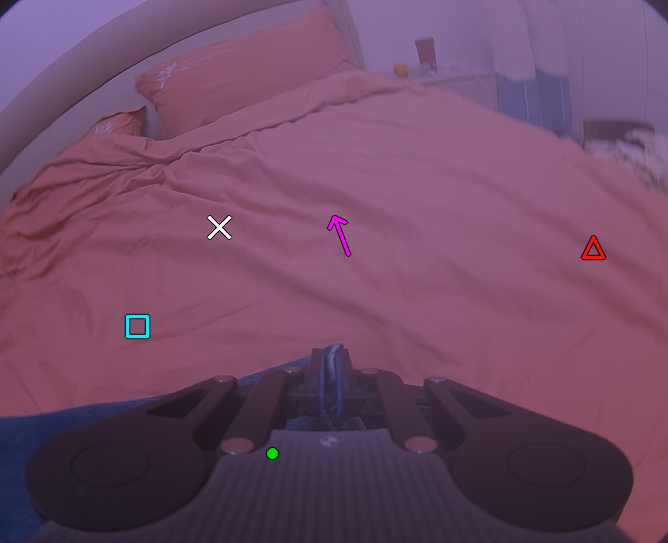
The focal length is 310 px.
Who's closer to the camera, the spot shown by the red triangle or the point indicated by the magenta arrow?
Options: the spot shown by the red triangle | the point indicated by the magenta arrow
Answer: the spot shown by the red triangle
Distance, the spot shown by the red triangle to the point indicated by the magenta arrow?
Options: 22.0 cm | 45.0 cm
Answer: 22.0 cm
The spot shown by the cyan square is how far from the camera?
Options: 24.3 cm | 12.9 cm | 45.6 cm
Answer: 24.3 cm
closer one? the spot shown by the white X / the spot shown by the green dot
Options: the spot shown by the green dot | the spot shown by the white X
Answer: the spot shown by the green dot
